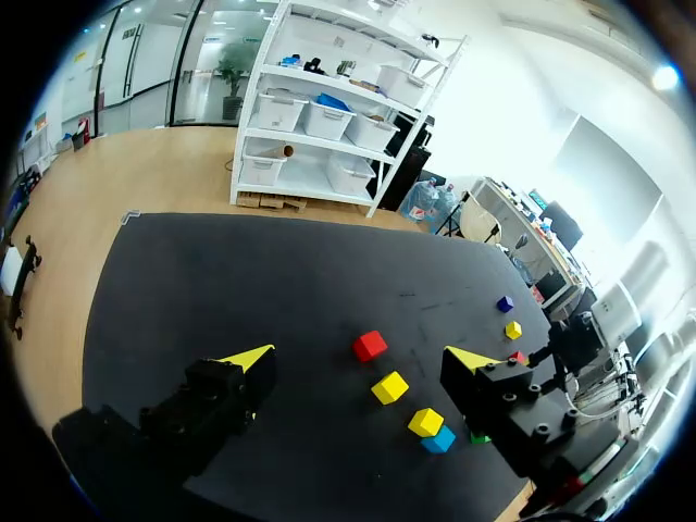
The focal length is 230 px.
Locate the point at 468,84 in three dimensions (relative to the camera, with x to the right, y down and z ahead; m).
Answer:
(1.151, -1.906, 1.629)

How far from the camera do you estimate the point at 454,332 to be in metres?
0.399

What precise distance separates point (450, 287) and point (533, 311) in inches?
17.28

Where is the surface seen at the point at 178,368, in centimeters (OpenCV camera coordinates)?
(-20.2, 11.5, 17.9)

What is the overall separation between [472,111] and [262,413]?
9.334ft

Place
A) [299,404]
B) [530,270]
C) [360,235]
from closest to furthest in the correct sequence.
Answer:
[299,404] → [360,235] → [530,270]

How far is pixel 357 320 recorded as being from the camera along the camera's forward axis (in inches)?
13.18

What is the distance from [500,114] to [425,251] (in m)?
2.698

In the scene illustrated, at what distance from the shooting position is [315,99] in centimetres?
123.7

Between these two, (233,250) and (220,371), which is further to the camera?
(233,250)

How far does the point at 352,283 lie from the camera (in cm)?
37.9

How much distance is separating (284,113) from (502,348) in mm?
1434

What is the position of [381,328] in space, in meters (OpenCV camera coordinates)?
(0.035, 0.097, 0.341)

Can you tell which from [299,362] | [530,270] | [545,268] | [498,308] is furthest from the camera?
[530,270]

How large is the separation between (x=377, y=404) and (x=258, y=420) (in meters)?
0.150

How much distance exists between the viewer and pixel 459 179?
8.250ft

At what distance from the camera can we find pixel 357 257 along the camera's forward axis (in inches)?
16.76

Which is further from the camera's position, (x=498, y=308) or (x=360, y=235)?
(x=498, y=308)

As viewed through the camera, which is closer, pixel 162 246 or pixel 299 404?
pixel 299 404

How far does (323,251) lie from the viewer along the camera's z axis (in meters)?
0.400

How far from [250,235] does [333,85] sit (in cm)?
119.2

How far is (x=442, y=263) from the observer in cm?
53.8

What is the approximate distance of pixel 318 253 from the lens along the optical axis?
0.392m
